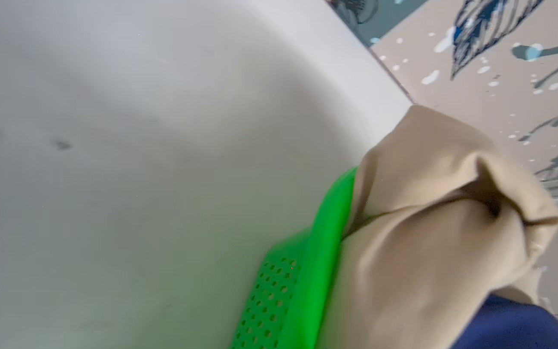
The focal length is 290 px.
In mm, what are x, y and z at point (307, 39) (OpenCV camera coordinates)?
(30, -128, 307)

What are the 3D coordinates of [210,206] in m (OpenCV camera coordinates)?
(-0.046, 0.021, 0.197)

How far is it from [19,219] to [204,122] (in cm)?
11.0

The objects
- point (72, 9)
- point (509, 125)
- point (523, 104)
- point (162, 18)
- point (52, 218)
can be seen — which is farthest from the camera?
point (509, 125)

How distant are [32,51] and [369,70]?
33.6 cm

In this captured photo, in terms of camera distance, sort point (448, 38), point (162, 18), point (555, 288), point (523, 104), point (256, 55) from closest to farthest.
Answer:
point (162, 18)
point (256, 55)
point (448, 38)
point (523, 104)
point (555, 288)

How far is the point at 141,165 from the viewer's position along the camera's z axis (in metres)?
0.175

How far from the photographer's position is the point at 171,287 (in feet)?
0.556

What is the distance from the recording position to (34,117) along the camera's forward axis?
0.491ft

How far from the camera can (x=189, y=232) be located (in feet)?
0.604

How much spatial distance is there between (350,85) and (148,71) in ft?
0.752

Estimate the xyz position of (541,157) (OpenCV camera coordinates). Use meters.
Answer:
(0.552, -0.033, 0.581)

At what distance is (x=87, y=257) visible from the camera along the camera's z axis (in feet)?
0.487

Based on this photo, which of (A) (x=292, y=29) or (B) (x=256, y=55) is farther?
(A) (x=292, y=29)

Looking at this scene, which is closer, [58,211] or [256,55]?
[58,211]

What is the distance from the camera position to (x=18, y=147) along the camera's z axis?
143 millimetres

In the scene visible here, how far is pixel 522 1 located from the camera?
1.170 feet

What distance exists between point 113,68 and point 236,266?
0.135 metres

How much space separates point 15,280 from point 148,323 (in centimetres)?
6.1

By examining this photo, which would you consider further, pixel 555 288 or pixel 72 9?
pixel 555 288

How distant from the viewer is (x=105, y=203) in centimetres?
15.9

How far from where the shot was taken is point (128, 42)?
18.8 cm

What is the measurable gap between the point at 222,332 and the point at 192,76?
0.531 ft
